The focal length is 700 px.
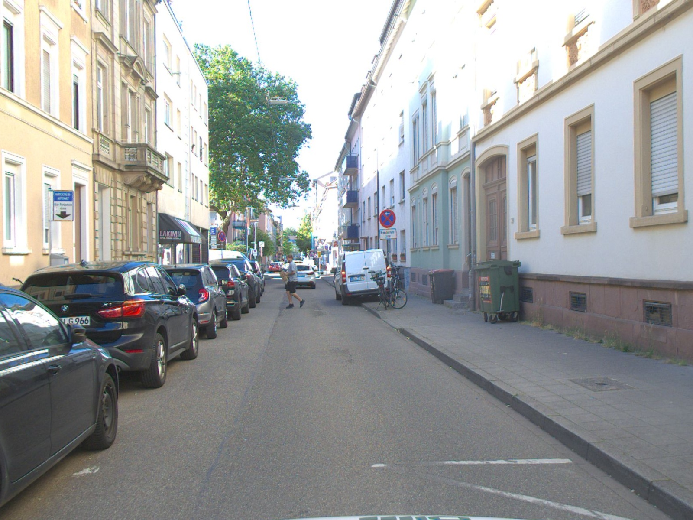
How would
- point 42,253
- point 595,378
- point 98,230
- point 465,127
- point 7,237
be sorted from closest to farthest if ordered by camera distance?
point 595,378
point 7,237
point 42,253
point 465,127
point 98,230

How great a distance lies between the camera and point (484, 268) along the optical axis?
52.3ft

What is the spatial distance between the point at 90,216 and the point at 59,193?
4.31 metres

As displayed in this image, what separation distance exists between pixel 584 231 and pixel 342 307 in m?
13.0

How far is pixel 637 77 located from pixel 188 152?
115ft

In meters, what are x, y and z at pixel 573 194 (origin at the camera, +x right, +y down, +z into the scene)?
(4.35, -1.20, 13.20)

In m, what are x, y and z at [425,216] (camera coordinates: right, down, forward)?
(3.12, -1.66, 27.51)

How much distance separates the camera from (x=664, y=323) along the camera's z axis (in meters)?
9.78

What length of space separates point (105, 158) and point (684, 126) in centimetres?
1870

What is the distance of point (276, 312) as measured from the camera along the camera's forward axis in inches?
877

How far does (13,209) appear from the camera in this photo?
55.3 feet

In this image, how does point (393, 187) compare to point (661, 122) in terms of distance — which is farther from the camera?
point (393, 187)

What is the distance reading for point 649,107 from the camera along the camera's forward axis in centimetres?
1034

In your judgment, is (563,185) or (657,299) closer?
(657,299)

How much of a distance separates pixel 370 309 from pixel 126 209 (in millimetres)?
9727

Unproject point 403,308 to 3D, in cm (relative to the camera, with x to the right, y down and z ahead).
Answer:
(174, 141, 2120)

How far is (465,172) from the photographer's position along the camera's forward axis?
21.6 meters

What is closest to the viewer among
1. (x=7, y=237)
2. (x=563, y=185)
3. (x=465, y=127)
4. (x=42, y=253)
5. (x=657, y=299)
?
(x=657, y=299)

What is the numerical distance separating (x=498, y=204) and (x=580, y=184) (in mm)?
5295

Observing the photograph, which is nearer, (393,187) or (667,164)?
(667,164)

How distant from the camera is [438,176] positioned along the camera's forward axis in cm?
2454

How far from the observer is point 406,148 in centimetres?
3293

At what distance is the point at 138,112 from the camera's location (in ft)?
93.3
